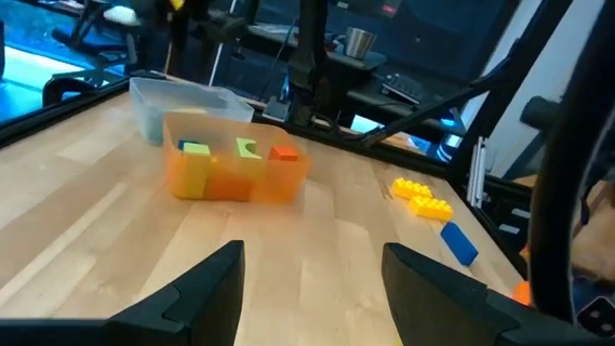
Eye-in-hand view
Tell me which way the yellow brick at <432, 209> should move sideways to be centred in the frame.
Answer: Left.
Going by the photo, to move the yellow brick at <432, 209> to where the orange tray at <238, 161> is, would you go right or left?
Answer: Left.
For grasp planning: is the width of the orange tray at <238, 161> less than 4 inches?
Answer: No.
